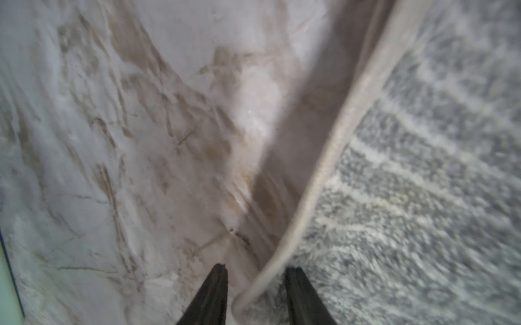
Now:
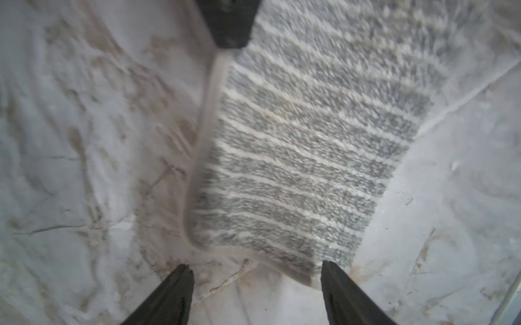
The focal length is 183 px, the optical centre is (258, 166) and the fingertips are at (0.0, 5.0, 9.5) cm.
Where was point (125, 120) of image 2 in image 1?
[168, 165]
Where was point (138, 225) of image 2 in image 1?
[180, 285]
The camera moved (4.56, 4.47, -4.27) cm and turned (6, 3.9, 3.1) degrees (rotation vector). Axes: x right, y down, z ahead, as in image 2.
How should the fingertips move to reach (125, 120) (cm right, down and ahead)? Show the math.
Same point in image 1: (168, 165)
Lens distortion: small
Without the rotation = (168, 165) rotated by (-6, -3.9, -3.1) degrees = (152, 190)
Shift in y = 190 - 120 = 70 px
Pixels from centre = 190 - 166 = 24 px
Depth = (focal length * move down - pixels from centre * move ahead) / shift = (183 * 4.47 - 24 * (-4.27)) / 70 = (818.01 - (-102.48)) / 70 = 920.49 / 70 = 13.1 cm
Right of the camera ≈ -9.5 cm
Down from the camera ≈ -3.1 cm
Offset = (right, down, depth) - fingertips = (-9.5, -3.1, 13.1) - (0.0, 5.0, 9.5) = (-9.5, -8.1, 3.6) cm
Would the fingertips close on that exact spot? no
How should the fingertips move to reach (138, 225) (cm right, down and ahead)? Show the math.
Same point in image 1: (180, 285)
Lens distortion: small
Without the rotation = (180, 285) rotated by (-6, -3.9, -3.1) degrees = (166, 324)
Shift in y = 324 - 225 = 99 px
Pixels from centre = 324 - 166 = 158 px
Depth = (focal length * move down - pixels from centre * move ahead) / shift = (183 * 4.47 - 158 * (-4.27)) / 99 = (818.01 - (-674.66)) / 99 = 1492.67 / 99 = 15.1 cm
Right of the camera ≈ -9.9 cm
Down from the camera ≈ 4.5 cm
Offset = (right, down, depth) - fingertips = (-9.9, 4.5, 15.1) - (0.0, 5.0, 9.5) = (-9.9, -0.5, 5.6) cm
Would the fingertips close on that exact spot? no
